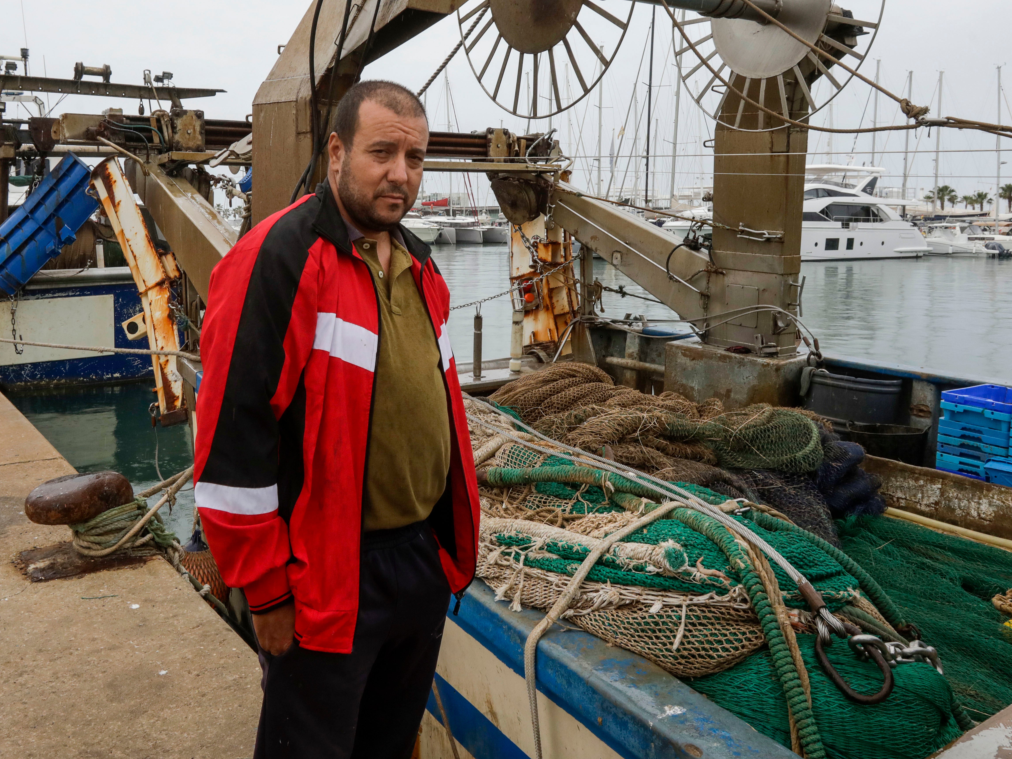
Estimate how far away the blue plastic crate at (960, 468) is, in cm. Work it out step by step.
Edge pixels: (935, 461), (985, 473)
Physical span ≈ 30.7 cm
Span in pixels = √((985 - 935)² + (473 - 461)²) = 51 px
Focal length ≈ 820 px
Depth = focal length × physical span / span in pixels = 820 × 30.7 / 51 = 493.6 cm
